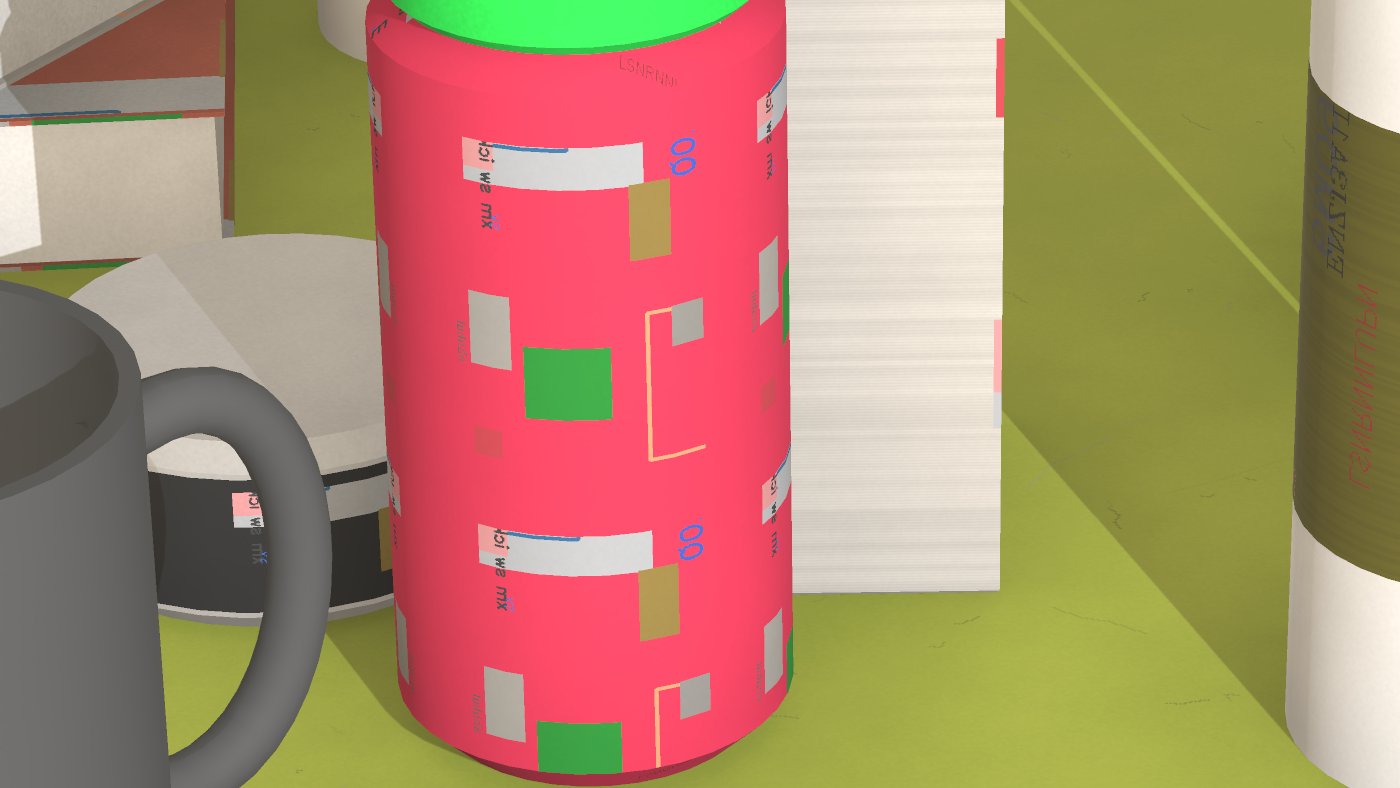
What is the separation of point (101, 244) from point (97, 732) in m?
0.28

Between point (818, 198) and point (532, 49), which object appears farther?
point (818, 198)

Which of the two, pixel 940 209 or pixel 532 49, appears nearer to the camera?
pixel 532 49

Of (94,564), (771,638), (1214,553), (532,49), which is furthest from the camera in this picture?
(1214,553)

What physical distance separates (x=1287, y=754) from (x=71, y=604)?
220 mm

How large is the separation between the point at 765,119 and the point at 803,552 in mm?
112

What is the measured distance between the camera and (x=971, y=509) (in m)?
0.92

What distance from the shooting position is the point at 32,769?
2.506 ft

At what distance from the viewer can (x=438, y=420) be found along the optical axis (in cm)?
85.1

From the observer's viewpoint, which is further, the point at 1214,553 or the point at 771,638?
the point at 1214,553

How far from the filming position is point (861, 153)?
2.926ft

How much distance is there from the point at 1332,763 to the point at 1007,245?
0.20 metres

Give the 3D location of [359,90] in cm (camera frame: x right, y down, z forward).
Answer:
(-6.8, -6.1, 111.2)

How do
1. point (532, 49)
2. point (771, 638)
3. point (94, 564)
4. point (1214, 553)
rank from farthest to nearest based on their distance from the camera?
point (1214, 553) → point (771, 638) → point (532, 49) → point (94, 564)

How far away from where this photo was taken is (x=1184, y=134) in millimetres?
1088

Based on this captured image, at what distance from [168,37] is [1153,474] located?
220mm

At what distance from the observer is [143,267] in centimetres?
96.6

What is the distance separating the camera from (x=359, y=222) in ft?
3.48

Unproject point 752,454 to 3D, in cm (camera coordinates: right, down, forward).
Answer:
(0.8, 0.9, 85.9)

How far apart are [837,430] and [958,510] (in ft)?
0.08

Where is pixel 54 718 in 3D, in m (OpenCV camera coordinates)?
(-0.089, 0.045, 0.763)

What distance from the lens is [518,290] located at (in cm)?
83.2

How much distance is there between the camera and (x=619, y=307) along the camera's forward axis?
0.83 meters
